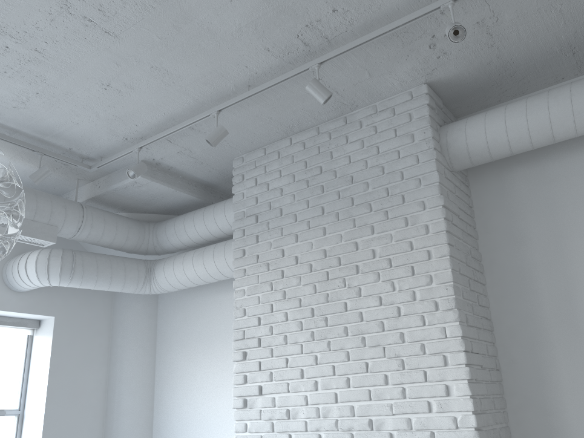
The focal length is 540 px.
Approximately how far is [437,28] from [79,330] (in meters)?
3.97

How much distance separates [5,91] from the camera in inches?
131

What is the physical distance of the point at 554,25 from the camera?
9.69ft

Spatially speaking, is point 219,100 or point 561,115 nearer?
point 561,115

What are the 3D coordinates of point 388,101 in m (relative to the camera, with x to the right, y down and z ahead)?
(0.64, -0.78, 3.55)

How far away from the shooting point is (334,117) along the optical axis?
3785 mm

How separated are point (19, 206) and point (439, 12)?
2.23 m

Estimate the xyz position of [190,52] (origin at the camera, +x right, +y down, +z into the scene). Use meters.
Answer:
(-0.57, -0.95, 3.04)

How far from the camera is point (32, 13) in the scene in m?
2.70

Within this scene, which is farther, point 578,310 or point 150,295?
point 150,295

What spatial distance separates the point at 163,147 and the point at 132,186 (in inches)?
21.6

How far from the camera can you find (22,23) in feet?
9.09

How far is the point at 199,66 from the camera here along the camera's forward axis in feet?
10.4

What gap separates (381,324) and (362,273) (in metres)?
0.34

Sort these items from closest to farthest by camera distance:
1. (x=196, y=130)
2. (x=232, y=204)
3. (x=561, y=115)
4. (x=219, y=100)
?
(x=561, y=115) < (x=219, y=100) < (x=196, y=130) < (x=232, y=204)

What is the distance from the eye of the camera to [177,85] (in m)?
3.34

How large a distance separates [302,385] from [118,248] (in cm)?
223

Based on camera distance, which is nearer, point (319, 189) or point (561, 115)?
point (561, 115)

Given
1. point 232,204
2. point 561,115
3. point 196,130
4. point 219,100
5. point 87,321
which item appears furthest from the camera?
point 87,321

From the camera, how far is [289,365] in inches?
138

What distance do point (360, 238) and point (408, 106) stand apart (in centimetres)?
90

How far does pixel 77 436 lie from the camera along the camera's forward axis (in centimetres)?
467

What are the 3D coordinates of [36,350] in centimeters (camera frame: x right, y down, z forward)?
(-228, 117, 480)
